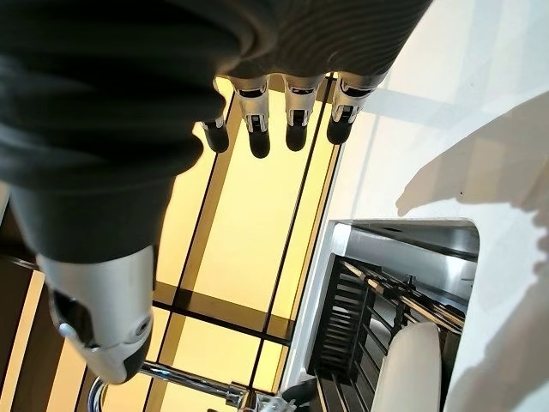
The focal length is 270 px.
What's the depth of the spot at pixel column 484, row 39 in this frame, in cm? 12.1 cm
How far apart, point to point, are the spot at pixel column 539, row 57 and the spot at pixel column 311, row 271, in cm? 53.2 cm
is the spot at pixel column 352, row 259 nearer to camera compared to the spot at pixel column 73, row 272 no
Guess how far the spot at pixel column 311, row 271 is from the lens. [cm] 58.9 cm
